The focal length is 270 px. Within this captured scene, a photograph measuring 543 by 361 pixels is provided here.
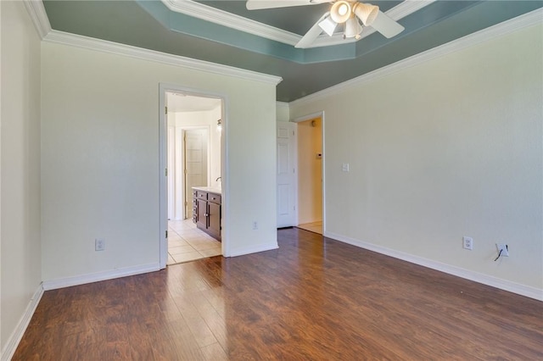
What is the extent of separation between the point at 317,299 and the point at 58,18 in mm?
3300

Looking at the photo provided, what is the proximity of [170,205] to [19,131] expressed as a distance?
4.43m

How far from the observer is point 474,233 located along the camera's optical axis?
2.75m

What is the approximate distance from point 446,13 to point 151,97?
3000 mm

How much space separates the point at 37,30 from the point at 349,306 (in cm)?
354

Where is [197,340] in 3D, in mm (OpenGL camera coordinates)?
(-496, -1069, -1819)

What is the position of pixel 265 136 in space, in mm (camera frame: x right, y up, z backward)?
(-91, 634, -3875)

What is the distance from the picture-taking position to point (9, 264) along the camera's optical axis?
5.63 feet

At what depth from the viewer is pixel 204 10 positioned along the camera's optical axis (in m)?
2.63

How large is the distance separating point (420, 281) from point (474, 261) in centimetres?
59

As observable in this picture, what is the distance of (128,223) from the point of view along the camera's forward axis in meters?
2.93

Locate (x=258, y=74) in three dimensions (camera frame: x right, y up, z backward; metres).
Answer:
(-0.18, 1.45, -3.70)

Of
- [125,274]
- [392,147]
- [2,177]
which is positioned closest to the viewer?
[2,177]

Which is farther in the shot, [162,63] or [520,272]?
[162,63]

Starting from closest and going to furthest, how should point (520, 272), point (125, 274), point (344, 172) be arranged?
point (520, 272), point (125, 274), point (344, 172)

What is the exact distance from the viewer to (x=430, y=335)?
6.11ft

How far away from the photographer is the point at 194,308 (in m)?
2.22

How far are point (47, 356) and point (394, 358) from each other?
2.10 m

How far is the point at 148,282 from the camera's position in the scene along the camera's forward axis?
2.75 meters

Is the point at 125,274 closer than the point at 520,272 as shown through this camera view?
No

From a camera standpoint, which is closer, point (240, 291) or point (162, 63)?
point (240, 291)

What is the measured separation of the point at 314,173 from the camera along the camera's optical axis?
5.63 meters

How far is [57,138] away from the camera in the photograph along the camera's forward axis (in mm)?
2609
